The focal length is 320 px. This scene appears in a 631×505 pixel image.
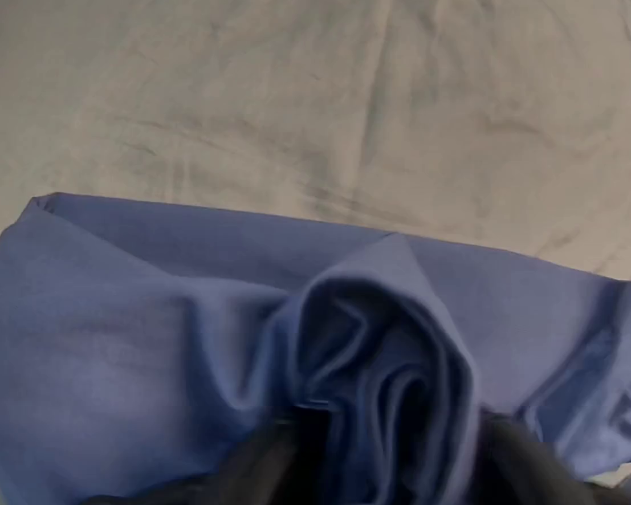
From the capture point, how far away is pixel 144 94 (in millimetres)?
120

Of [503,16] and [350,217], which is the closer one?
[350,217]

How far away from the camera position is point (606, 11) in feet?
0.751

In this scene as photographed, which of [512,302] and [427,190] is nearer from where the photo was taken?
[512,302]

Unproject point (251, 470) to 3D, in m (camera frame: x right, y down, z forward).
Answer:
(-0.018, 0.051, 0.066)

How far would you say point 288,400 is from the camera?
9.7 centimetres

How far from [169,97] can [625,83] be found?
41.9 cm

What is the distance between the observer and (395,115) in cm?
13.9

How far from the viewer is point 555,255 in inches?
5.94

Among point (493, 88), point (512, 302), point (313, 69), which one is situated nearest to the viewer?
point (512, 302)

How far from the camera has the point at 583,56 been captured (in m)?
0.189

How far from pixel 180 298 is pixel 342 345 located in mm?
55

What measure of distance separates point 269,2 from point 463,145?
0.410 ft

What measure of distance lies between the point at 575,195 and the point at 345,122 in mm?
159

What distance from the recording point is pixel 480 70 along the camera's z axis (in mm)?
154

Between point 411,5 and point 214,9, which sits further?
point 411,5

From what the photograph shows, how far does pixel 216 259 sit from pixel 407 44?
142mm

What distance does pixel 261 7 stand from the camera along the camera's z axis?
133mm

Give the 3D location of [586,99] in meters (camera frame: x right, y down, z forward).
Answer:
(0.212, -0.133, 0.179)

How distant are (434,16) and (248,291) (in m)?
0.183

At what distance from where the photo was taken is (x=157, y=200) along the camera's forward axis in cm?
11.7

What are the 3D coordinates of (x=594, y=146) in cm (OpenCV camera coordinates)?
(20.5, -8.6, 17.3)

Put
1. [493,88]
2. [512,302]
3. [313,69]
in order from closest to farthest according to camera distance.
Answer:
[512,302] < [313,69] < [493,88]
